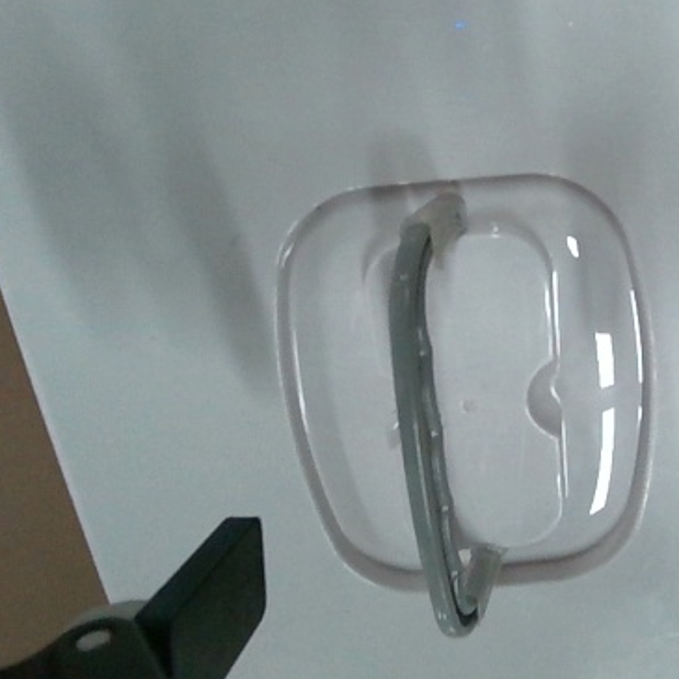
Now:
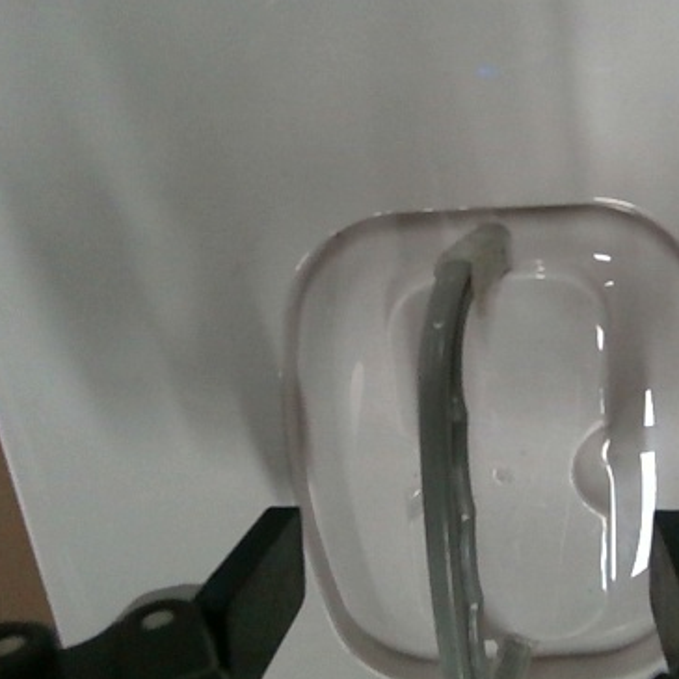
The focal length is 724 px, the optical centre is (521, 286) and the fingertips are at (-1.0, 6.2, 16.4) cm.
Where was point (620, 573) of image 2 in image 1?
[573, 490]
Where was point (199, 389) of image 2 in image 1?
[200, 327]
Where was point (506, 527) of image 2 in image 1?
[473, 450]
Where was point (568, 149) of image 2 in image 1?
[515, 122]
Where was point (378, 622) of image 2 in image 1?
[368, 539]
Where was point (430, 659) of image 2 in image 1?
[414, 570]
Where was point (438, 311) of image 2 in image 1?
[403, 267]
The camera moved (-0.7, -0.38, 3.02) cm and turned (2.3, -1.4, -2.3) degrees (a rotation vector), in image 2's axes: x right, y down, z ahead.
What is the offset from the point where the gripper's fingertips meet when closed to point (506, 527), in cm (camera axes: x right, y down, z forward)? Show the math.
In image 1: (473, 450)
Lens distortion: small
Corrected for the turn = (473, 450) rotated by (-2.3, 1.4, 2.3) degrees = (483, 479)
Parallax in y = 479 - 527 = -48 px
Pixels from centre = 479 - 286 = 193 px
Depth = (focal length · move down - pixels from centre · move ahead) / parallax = (724 · (-0.38) - 193 · 3.02) / (-48) = (-275.12 - 582.86) / (-48) = -857.98 / (-48) = 17.9 cm
Right of the camera = (x - centre x) · depth / focal length = (506 - 521) · 17.9 / 724 = -0.4 cm
Down from the camera = (y - centre y) · depth / focal length = (527 - 286) · 17.9 / 724 = 6.0 cm
From the fingertips = (right, down, depth) - fingertips = (-0.4, 6.0, 17.9) - (-1.0, 6.2, 16.4) = (0.6, -0.2, 1.5) cm
Between the fingers? maybe
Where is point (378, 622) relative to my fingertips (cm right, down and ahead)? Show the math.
In image 1: (368, 539)
Lens distortion: small
Corrected for the turn = (368, 539) rotated by (-2.3, 1.4, 2.3) degrees = (374, 565)
Parallax in y = 565 - 622 = -57 px
Pixels from centre = 565 - 286 = 279 px
Depth = (focal length · move down - pixels from centre · move ahead) / parallax = (724 · (-0.38) - 279 · 3.02) / (-57) = (-275.12 - 842.58) / (-57) = -1117.7 / (-57) = 19.6 cm
Right of the camera = (x - centre x) · depth / focal length = (378 - 521) · 19.6 / 724 = -3.9 cm
Down from the camera = (y - centre y) · depth / focal length = (622 - 286) · 19.6 / 724 = 9.1 cm
From the fingertips = (right, down, depth) - fingertips = (-3.9, 9.1, 19.6) - (-1.0, 6.2, 16.4) = (-2.9, 2.9, 3.2) cm
Between the fingers? no
